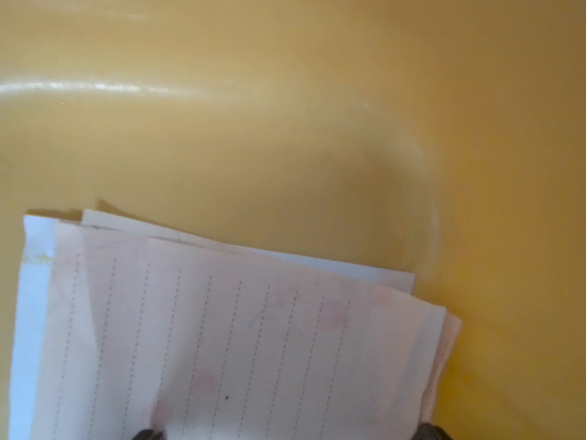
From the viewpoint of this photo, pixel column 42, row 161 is 8.1 cm away.
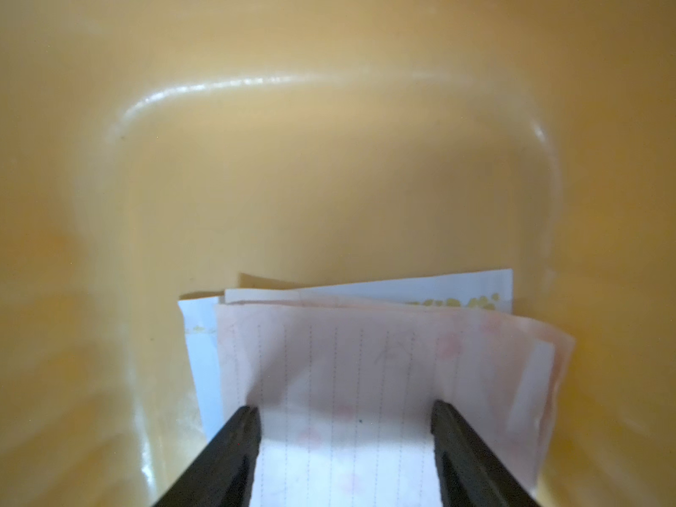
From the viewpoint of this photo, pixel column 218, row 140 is 8.8 cm away.
